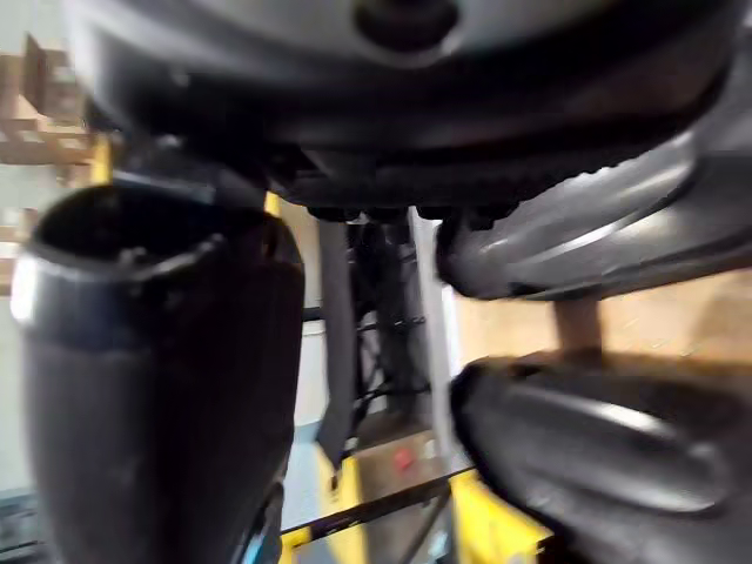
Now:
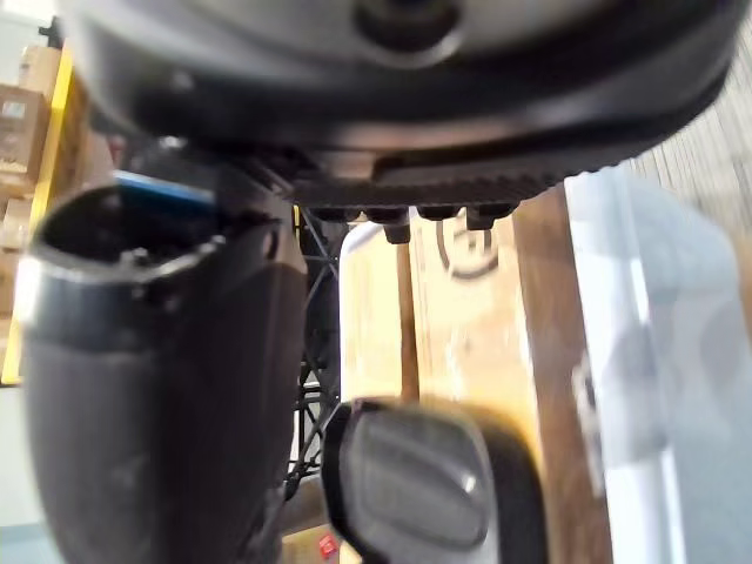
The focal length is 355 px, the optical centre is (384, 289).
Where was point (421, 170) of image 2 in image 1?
on the gripper
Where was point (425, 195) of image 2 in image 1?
on the gripper
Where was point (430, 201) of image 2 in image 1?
on the gripper
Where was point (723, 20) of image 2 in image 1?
on the gripper
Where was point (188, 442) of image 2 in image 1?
on the gripper
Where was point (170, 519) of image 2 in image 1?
on the gripper
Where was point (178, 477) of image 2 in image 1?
on the gripper
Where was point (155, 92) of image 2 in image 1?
on the gripper
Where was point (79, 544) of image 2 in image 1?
on the gripper
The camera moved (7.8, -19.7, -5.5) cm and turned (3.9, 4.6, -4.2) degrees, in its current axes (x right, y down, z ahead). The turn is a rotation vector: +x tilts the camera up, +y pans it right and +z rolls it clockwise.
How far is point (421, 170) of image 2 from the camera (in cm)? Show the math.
Same point in image 1: it moves with the camera, so can't triangulate
Depth ≈ 6.0 cm
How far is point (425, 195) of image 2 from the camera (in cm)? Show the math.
Same point in image 1: it moves with the camera, so can't triangulate
Depth ≈ 6.8 cm
